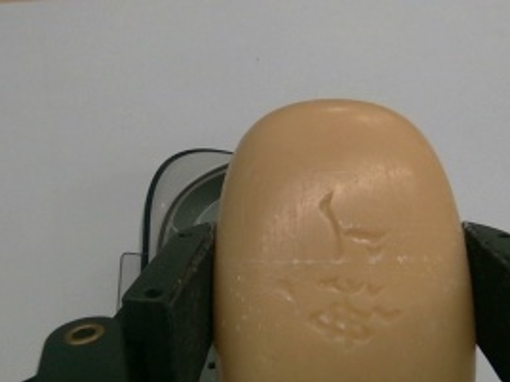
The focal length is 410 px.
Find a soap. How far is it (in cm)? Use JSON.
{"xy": [343, 312], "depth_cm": 7.8}
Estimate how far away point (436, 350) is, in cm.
7.8
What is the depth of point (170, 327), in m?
0.067
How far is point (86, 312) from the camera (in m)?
0.180
